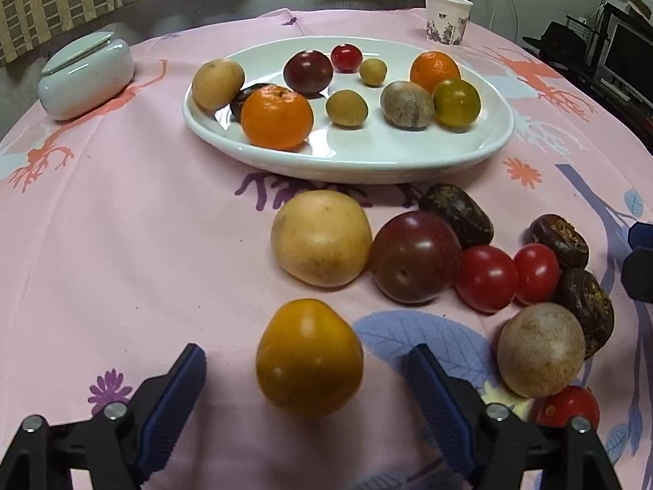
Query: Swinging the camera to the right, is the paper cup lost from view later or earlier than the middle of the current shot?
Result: later
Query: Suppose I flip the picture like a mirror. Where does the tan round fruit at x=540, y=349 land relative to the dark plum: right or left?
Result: left
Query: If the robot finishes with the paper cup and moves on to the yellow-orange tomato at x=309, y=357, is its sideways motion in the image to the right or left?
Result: left
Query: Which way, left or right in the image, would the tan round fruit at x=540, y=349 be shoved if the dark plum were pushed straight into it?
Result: right
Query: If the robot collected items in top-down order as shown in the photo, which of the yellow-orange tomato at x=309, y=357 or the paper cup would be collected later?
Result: the yellow-orange tomato
